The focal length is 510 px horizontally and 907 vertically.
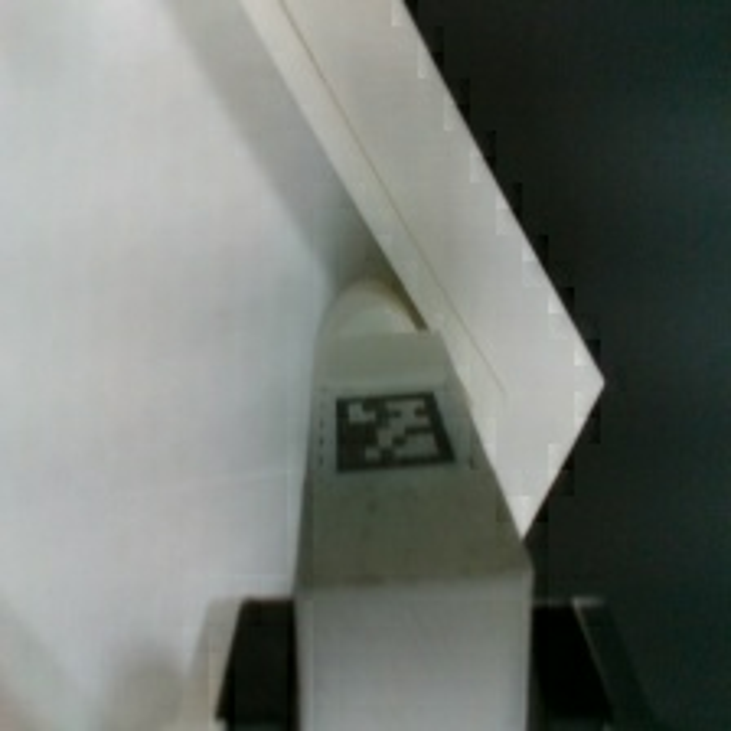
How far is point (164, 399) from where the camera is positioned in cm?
15.4

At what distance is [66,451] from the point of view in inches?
6.04

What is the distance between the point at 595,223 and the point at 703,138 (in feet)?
0.12

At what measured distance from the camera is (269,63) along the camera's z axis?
0.476ft

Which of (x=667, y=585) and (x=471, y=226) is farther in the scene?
(x=667, y=585)

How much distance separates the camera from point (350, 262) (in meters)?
0.15

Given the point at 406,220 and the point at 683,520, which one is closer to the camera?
the point at 406,220

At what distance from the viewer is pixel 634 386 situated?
6.71 inches

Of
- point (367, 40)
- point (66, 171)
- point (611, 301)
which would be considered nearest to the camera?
point (367, 40)

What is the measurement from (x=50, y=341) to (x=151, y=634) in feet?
0.19

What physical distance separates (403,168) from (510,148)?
46mm

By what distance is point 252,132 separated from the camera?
0.15 meters

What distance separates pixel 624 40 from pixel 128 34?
5.66 inches

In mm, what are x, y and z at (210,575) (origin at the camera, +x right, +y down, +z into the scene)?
(-50, 38, 162)

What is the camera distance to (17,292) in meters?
0.15

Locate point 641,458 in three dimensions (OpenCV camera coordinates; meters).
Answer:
(0.091, 0.019, 0.174)

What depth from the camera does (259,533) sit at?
16.2 centimetres

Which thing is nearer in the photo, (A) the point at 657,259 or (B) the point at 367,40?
(B) the point at 367,40

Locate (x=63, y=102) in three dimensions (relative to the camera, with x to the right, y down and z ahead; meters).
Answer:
(-0.084, -0.040, 0.141)

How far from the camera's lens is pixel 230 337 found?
6.05 inches

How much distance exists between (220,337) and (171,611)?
0.05m

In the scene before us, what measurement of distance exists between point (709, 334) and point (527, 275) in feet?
0.27

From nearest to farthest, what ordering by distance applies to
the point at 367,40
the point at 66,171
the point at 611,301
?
1. the point at 367,40
2. the point at 66,171
3. the point at 611,301
